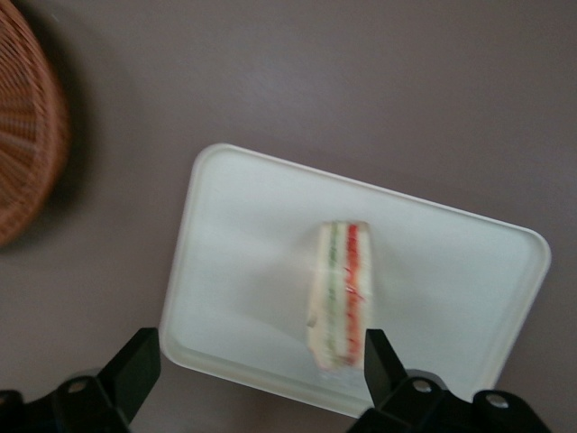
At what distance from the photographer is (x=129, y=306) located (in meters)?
0.414

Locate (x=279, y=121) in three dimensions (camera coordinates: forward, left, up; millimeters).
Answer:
(360, 12, 103)

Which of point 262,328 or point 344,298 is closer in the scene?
point 344,298

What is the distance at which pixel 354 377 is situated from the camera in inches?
16.05

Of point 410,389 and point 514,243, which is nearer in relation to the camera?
point 410,389

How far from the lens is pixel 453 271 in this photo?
0.373m

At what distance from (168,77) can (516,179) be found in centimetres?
37.1

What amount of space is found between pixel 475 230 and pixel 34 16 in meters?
0.505

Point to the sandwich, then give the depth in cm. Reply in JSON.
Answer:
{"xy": [341, 294], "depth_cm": 34.5}

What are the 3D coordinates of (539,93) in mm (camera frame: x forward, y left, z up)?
(334, -239, 123)

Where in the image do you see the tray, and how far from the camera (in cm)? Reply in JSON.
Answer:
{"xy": [242, 244], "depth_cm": 38.7}

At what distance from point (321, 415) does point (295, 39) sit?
0.423m

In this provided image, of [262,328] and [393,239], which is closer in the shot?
[393,239]

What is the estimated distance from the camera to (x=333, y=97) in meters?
0.351

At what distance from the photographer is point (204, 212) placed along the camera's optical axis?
383mm

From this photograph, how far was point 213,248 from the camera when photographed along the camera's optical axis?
1.282ft

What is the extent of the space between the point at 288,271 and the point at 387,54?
0.243 metres

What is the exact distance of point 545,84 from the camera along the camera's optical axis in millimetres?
333

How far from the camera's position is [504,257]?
0.366 metres
